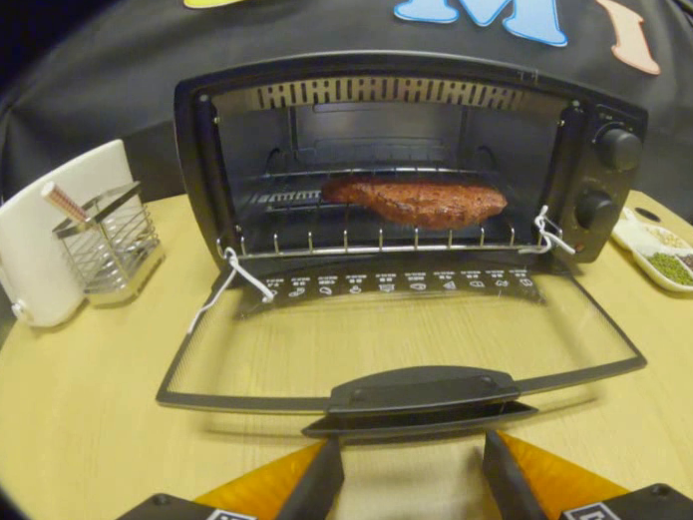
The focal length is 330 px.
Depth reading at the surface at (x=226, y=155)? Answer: 0.232 meters
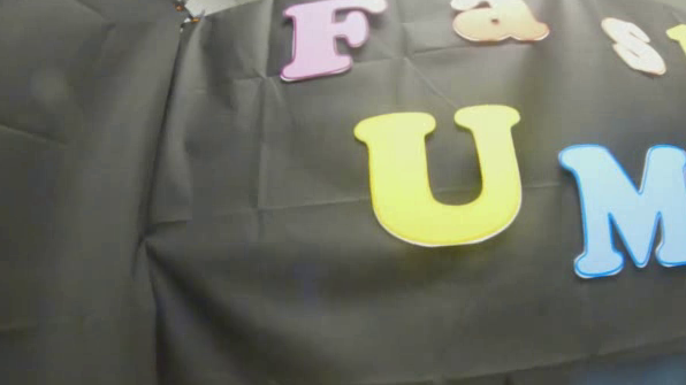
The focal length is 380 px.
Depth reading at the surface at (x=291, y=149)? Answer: 0.843 meters
